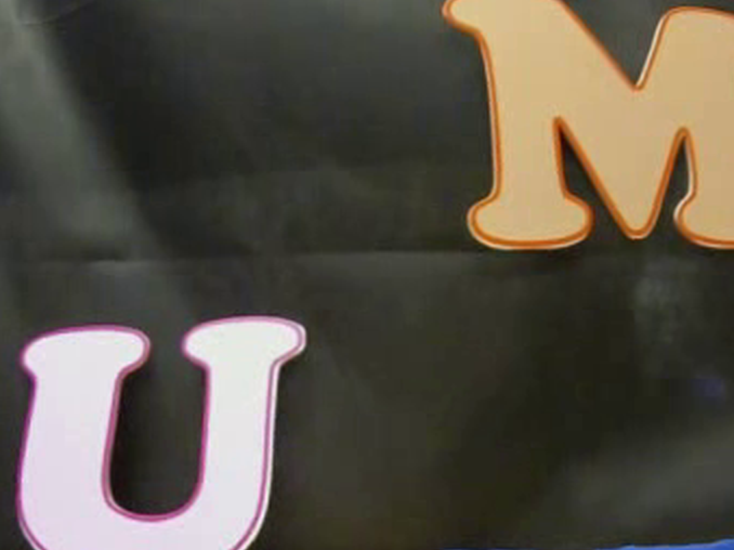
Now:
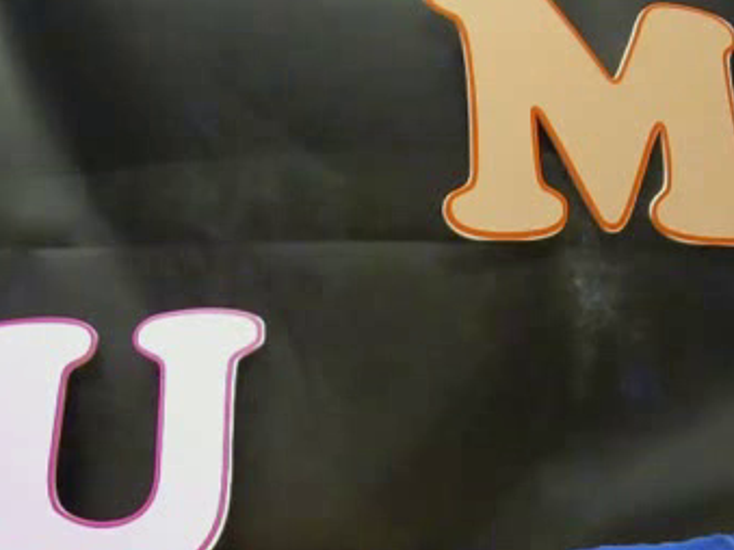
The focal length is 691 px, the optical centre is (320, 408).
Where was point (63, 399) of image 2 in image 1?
[117, 402]
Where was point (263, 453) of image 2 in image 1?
[305, 454]
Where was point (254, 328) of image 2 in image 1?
[295, 334]
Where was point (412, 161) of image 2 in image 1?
[440, 173]
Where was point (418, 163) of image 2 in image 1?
[446, 175]
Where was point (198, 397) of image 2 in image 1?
[241, 400]
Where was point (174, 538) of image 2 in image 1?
[216, 531]
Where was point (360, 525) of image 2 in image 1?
[397, 522]
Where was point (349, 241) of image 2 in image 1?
[383, 251]
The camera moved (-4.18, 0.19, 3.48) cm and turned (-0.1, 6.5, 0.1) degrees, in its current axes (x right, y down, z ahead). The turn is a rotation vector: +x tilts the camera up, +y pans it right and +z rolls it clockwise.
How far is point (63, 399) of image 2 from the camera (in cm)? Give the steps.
Same point in image 1: (117, 402)
Lens distortion: too large to triangulate
Depth ≈ 68.5 cm
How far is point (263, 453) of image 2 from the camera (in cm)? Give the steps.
Same point in image 1: (305, 454)
Lens distortion: small
With the camera's turn undone = (305, 454) rotated by (0.1, -6.5, -0.1) degrees = (226, 453)
Disparity in x = 226 - 263 = -37 px
Pixels from centre = 226 - 320 = -94 px
Depth = (focal length · move right - pixels from centre · move ahead) / disparity = (691 · (-4.18) - (-94) · 3.48) / (-37) = (-2888.38 - (-327.12)) / (-37) = -2561.26 / (-37) = 69.2 cm
